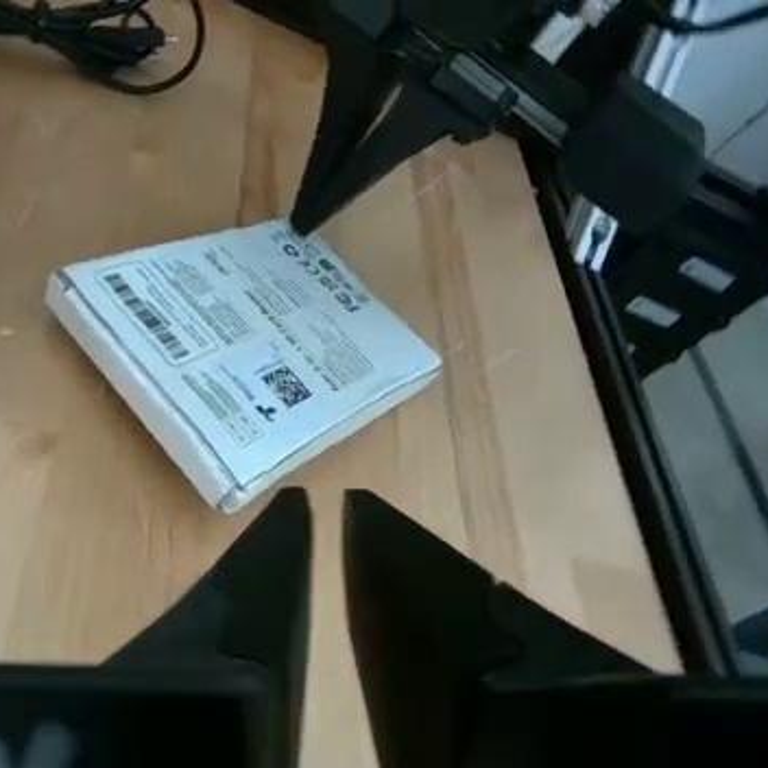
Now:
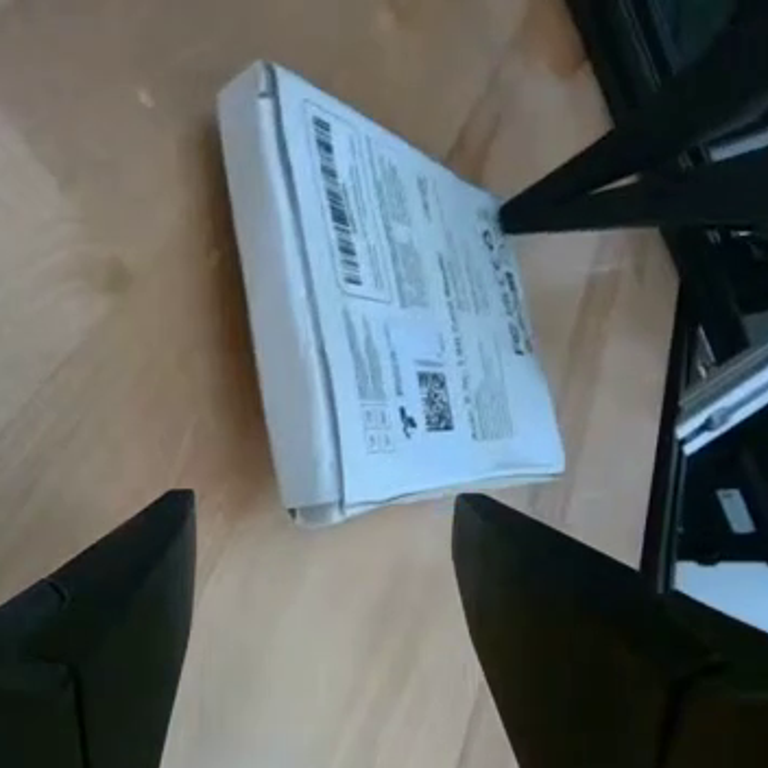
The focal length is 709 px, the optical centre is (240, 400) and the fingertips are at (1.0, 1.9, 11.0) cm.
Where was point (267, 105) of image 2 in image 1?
[72, 293]
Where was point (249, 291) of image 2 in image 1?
[126, 399]
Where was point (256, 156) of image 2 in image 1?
[82, 323]
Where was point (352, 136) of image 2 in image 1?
[139, 268]
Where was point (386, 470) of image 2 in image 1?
[264, 449]
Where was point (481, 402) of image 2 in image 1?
[330, 363]
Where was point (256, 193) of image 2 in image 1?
[94, 344]
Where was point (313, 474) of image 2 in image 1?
[212, 480]
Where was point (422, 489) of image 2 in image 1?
[302, 445]
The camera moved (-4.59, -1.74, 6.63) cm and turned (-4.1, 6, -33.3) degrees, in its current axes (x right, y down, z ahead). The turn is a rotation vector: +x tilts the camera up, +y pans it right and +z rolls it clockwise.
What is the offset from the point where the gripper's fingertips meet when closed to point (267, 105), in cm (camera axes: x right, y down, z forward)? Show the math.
Same point in image 1: (72, 293)
Lens distortion: small
Without the rotation = (72, 293) rotated by (4.1, -6, 33.3) degrees = (98, 140)
Disparity in x = 98 - 267 = -169 px
Pixels from centre = 98 - 240 = -142 px
Depth = (focal length × move right - pixels from centre × move ahead) / disparity = (709 × (-4.59) - (-142) × 6.63) / (-169) = (-3254.31 - (-941.46)) / (-169) = -2312.85 / (-169) = 13.7 cm
Right of the camera = (x - centre x) × depth / focal length = (267 - 240) × 13.7 / 709 = 0.5 cm
Down from the camera = (y - centre y) × depth / focal length = (105 - 400) × 13.7 / 709 = -5.7 cm
Offset = (right, down, depth) - fingertips = (0.5, -5.7, 13.7) - (1.0, 1.9, 11.0) = (-0.5, -7.6, 2.7) cm
Between the fingers? no
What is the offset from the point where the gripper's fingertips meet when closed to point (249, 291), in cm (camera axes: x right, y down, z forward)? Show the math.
Same point in image 1: (126, 399)
Lens distortion: small
Without the rotation = (126, 399) rotated by (4.1, -6, 33.3) degrees = (86, 265)
Disparity in x = 86 - 249 = -163 px
Pixels from centre = 86 - 240 = -154 px
Depth = (focal length × move right - pixels from centre × move ahead) / disparity = (709 × (-4.59) - (-154) × 6.63) / (-163) = (-3254.31 - (-1021.02)) / (-163) = -2233.29 / (-163) = 13.7 cm
Right of the camera = (x - centre x) × depth / focal length = (249 - 240) × 13.7 / 709 = 0.2 cm
Down from the camera = (y - centre y) × depth / focal length = (291 - 400) × 13.7 / 709 = -2.1 cm
Offset = (right, down, depth) - fingertips = (0.2, -2.1, 13.7) - (1.0, 1.9, 11.0) = (-0.8, -4.0, 2.7) cm
Between the fingers? no
